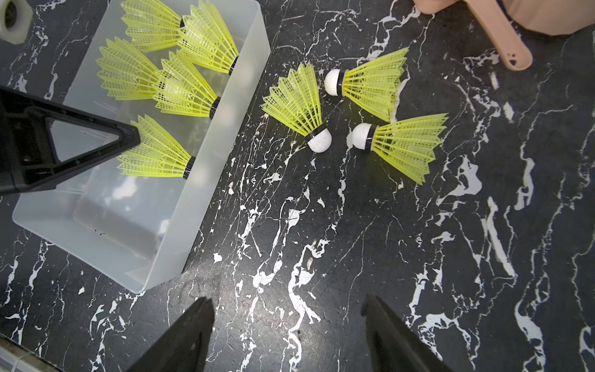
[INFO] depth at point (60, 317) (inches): 10.3
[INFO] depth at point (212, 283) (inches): 9.5
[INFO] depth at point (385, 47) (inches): 9.7
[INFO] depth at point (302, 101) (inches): 8.1
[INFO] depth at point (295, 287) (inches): 9.0
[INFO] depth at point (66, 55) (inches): 12.0
